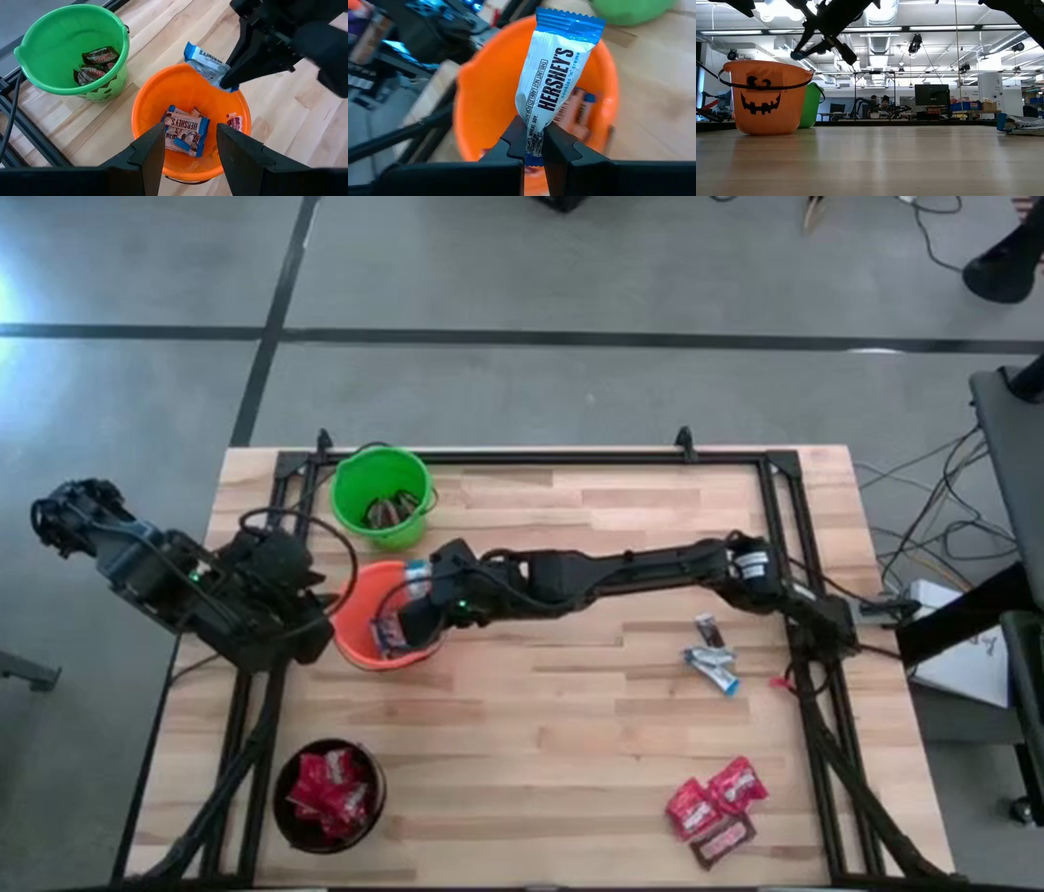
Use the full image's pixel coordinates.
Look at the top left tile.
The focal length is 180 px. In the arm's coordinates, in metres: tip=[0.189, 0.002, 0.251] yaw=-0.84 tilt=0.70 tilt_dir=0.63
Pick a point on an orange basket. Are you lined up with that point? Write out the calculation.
Orange basket: at (155, 100)
Going straight down, the gripper lands at: (170, 153)
Offset right in the image ≈ -0.031 m
Offset up in the image ≈ 0.081 m
Image right, in the arm's axes = (cos(yaw), sin(yaw)) = (cos(-0.84), sin(-0.84)) = (0.667, -0.745)
Image up, in the arm's axes = (-sin(yaw), cos(yaw)) = (0.745, 0.667)
Move = offset right · image right + offset up · image up = -0.031 · (0.667, -0.745) + 0.081 · (0.745, 0.667) = (0.040, 0.077) m
Goal = tip + move = (0.189, 0.002) + (0.040, 0.077) = (0.229, 0.079) m
Distance to move = √(0.040² + 0.077²) = 0.087 m
Lined up (within 0.02 m)? 0.087 ≥ 0.02, so no
